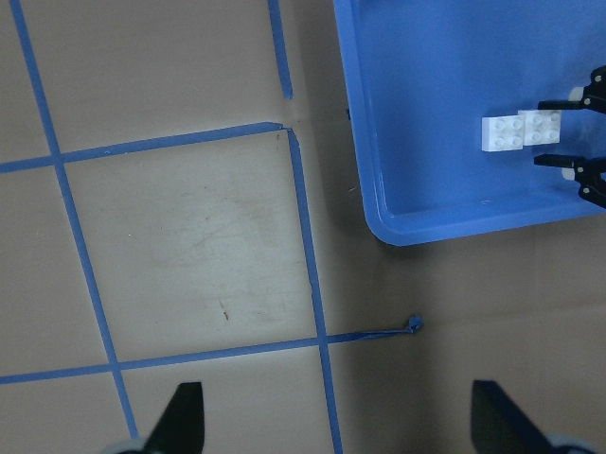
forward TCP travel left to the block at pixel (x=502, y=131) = 10.7 inches
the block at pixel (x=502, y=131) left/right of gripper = right
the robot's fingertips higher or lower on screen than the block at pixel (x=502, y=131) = lower
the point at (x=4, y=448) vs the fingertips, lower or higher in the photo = lower
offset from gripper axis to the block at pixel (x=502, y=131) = right by 6.7 inches, up by 4.7 inches
